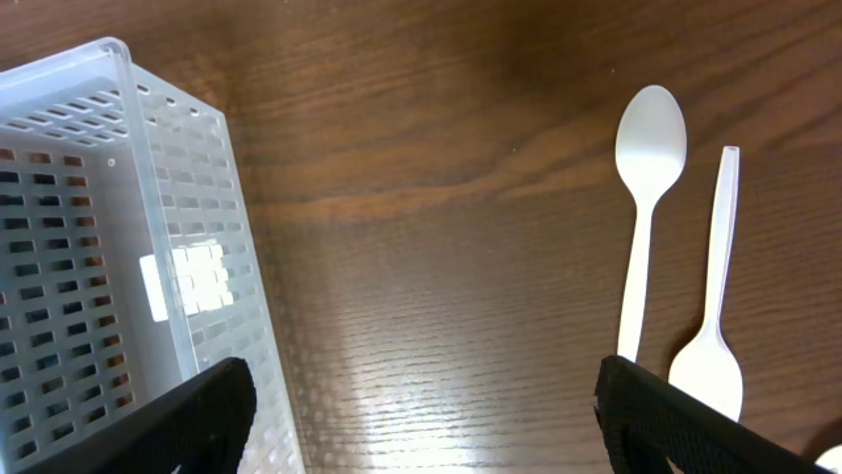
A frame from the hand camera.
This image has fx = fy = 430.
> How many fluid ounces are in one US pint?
16 fluid ounces
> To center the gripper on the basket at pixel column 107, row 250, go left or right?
left
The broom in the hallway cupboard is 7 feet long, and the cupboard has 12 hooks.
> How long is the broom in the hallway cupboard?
7 feet
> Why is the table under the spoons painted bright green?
The table isn't green; it has a dark brown wood-grain surface.
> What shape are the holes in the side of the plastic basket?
Roughly rectangular
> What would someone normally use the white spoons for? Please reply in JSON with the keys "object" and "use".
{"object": "spoon", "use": "eating or stirring food"}
